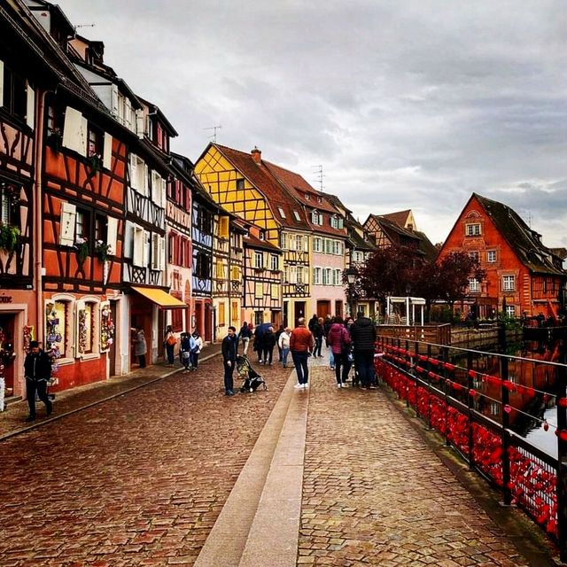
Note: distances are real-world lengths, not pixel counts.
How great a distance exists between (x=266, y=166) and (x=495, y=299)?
26298mm

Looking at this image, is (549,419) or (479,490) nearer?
(549,419)

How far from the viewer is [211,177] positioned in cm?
5475

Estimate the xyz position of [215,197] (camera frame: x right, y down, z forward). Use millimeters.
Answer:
(-5620, -7163, 54969)

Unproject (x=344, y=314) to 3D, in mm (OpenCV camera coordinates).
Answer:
(5865, 3039, 64062)

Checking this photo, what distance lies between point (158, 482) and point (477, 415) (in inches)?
141

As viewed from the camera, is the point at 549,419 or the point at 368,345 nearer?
the point at 549,419

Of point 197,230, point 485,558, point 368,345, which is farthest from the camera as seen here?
point 197,230

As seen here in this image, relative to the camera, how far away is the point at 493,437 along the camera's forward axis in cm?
653

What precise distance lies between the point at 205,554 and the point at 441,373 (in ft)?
17.8

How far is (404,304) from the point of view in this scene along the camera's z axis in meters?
48.3

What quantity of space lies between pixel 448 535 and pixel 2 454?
6.71m

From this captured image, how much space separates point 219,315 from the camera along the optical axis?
1630 inches

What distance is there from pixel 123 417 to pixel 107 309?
7.94 metres

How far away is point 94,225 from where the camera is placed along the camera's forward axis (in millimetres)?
18984

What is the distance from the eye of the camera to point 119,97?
21891 millimetres

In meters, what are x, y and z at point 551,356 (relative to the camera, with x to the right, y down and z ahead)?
(17.61, 4.80, 43.56)

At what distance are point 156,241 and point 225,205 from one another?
29853 millimetres

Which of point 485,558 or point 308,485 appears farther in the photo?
point 308,485

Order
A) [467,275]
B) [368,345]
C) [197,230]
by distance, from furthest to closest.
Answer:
[467,275]
[197,230]
[368,345]

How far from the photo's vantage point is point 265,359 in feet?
84.9

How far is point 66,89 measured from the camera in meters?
16.2

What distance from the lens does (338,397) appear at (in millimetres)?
13922
